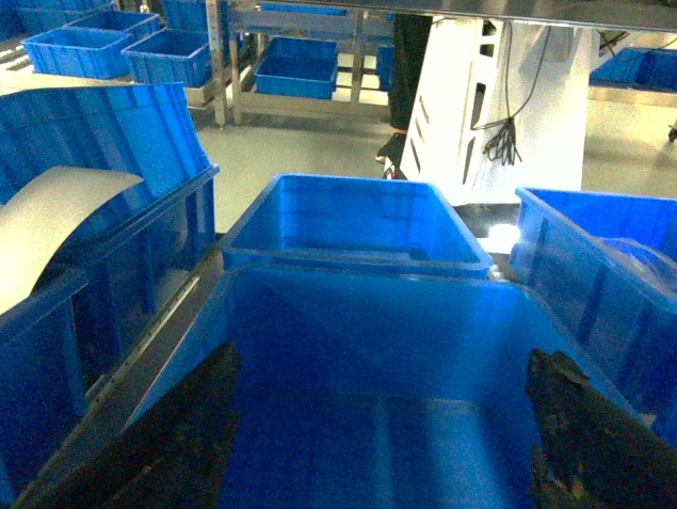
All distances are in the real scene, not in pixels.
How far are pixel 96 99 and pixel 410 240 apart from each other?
1.967 ft

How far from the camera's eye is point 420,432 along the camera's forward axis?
1.505 feet

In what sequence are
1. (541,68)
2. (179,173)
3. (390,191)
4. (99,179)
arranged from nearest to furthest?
(99,179), (179,173), (390,191), (541,68)

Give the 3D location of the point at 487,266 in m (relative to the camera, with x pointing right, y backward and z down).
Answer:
(0.169, -0.483, 0.013)

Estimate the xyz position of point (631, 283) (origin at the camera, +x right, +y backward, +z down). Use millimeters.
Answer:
(342, -492, 34)

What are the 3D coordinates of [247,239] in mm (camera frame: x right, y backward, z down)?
(-124, -597, -20)

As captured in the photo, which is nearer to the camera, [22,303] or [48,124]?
[22,303]

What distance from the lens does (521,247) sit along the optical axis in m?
0.848

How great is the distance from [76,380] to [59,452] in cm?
6.8

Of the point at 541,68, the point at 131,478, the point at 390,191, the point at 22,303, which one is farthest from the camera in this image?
the point at 541,68

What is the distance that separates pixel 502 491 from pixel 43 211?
0.502m

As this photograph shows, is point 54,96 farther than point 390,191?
No

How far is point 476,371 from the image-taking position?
485 millimetres

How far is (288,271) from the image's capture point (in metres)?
0.450

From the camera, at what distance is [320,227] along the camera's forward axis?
0.900 meters

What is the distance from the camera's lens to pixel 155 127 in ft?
2.174

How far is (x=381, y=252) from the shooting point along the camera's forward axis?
0.909 metres

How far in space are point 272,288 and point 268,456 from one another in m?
0.167

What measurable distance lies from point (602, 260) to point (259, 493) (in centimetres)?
49.5

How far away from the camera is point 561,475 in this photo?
8.1 cm

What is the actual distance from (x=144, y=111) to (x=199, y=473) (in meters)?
0.671

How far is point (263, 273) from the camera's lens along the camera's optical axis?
45.1cm
